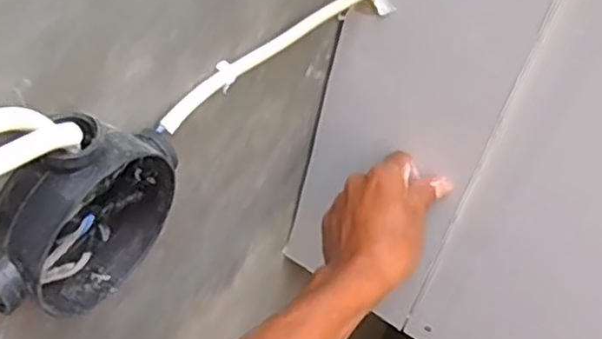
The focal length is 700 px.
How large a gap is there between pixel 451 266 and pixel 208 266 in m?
0.206

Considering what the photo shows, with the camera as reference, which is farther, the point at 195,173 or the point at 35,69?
the point at 195,173

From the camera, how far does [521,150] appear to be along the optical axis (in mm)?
476

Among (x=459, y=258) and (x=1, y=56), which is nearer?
(x=1, y=56)

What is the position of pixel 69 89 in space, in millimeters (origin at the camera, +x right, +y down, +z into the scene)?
(-98, -34, 293)

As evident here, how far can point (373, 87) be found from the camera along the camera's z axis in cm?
53.8

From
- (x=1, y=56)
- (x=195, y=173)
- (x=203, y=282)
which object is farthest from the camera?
(x=203, y=282)

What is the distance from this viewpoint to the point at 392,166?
52.9cm

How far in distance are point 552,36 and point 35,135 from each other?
302 mm

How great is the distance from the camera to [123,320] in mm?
480

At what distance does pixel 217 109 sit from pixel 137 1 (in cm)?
13.6

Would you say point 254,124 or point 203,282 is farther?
point 203,282

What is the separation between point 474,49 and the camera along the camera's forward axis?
47.6 cm

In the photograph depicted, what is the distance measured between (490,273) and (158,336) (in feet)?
0.903

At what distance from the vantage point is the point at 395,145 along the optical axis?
0.561 metres

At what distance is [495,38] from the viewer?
1.525 ft

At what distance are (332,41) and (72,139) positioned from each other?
0.958ft

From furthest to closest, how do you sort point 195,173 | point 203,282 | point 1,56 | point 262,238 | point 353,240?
point 262,238 > point 203,282 > point 353,240 > point 195,173 > point 1,56

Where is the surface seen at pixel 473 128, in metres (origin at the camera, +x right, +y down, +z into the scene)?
(0.128, -0.031, 0.514)

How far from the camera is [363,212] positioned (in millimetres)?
508

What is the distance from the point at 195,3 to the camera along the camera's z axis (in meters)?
0.337

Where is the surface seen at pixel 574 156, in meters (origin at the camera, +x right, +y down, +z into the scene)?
(0.186, -0.009, 0.472)

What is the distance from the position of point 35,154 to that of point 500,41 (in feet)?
1.051
